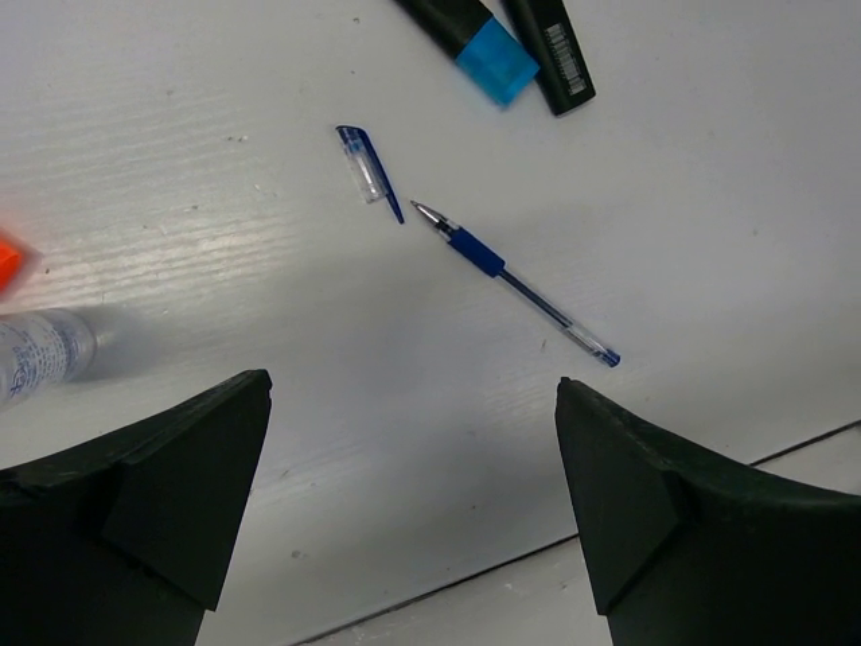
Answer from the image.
Measured along the approach axis, the fingertips are short of the blue pen near (464, 242) by 110 mm.
The forward offset of the black marker near (542, 23) from the gripper's fingertips along the tool axis is 184 mm.
The side of the gripper that the black marker near (542, 23) is on is the right.
